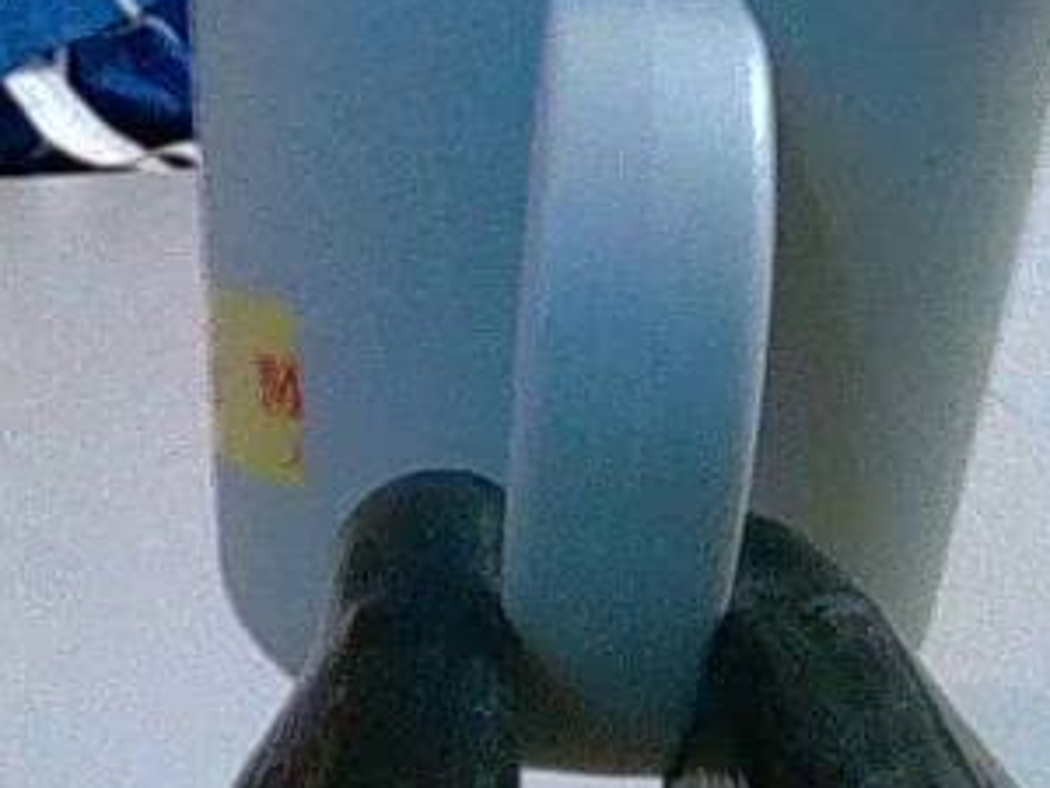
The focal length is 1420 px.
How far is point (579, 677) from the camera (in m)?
0.08
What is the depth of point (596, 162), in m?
0.08
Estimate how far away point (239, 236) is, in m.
0.13
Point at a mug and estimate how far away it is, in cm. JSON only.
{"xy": [617, 176], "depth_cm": 8.1}
